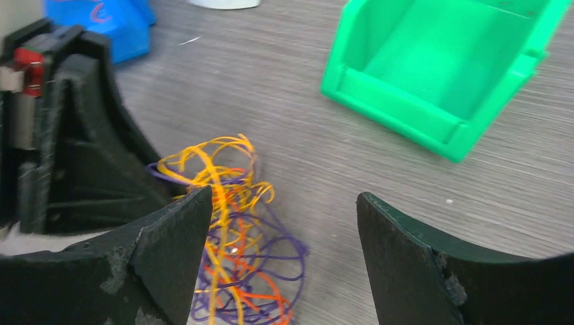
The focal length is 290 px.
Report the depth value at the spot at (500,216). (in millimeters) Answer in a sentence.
As far as I can tell, the spot at (500,216) is 213 mm from the camera.
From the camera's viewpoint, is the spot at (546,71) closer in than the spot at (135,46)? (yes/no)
yes
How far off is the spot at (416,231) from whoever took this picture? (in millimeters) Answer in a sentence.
In camera coordinates, the spot at (416,231) has a depth of 92 mm.
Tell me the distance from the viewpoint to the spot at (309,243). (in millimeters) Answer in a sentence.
Measured from the camera, the spot at (309,243) is 231 mm away.
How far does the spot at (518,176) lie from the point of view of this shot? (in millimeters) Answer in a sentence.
The distance from the camera to the spot at (518,176) is 220 mm.
